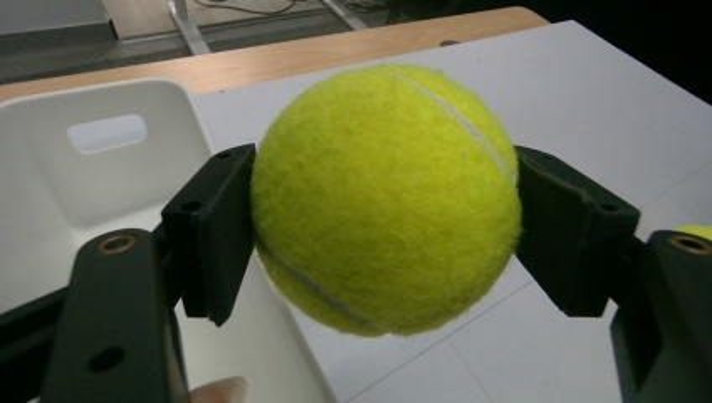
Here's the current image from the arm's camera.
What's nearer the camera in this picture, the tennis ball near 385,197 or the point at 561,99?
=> the tennis ball near 385,197
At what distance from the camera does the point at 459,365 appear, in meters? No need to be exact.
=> approximately 0.23 m
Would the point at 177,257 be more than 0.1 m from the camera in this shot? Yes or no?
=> no
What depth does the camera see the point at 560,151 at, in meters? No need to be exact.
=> approximately 0.39 m
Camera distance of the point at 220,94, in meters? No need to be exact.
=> approximately 0.36 m
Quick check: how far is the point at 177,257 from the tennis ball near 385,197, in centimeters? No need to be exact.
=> approximately 5 cm
